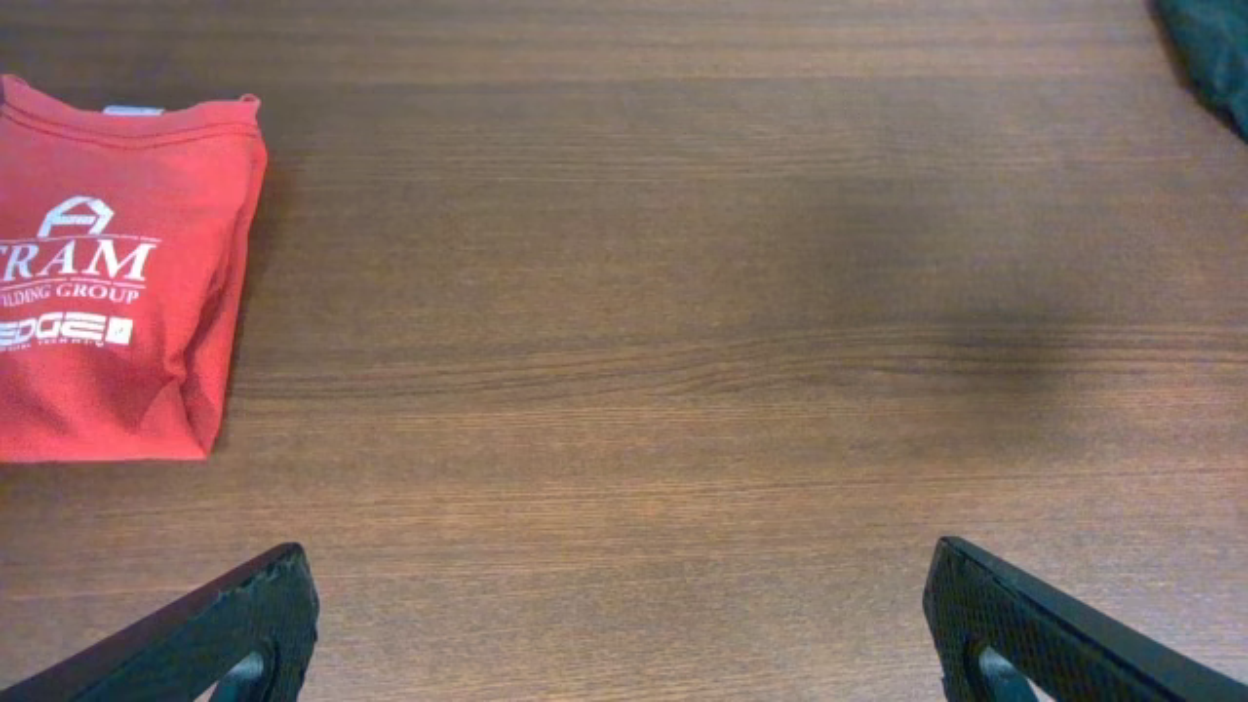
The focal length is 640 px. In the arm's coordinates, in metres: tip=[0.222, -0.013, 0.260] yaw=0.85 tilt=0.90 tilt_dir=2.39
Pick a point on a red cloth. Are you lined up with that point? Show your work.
Red cloth: at (127, 188)
Where the gripper would land if it went straight down: (602, 629)
Offset right in the image: about -0.297 m
Offset up in the image: about 0.244 m
Image right, in the arm's axes = (cos(yaw), sin(yaw)) = (cos(0.85), sin(0.85)) = (0.660, 0.751)
Image up, in the arm's axes = (-sin(yaw), cos(yaw)) = (-0.751, 0.660)
Move = offset right * image right + offset up * image up = -0.297 * (0.660, 0.751) + 0.244 * (-0.751, 0.660) = (-0.379, -0.062) m
Goal = tip + move = (0.222, -0.013) + (-0.379, -0.062) = (-0.157, -0.075) m
Distance to move = sqrt((-0.379)^2 + (-0.062)^2) = 0.384 m
Lined up (within 0.02 m)? 0.384 >= 0.02, so no
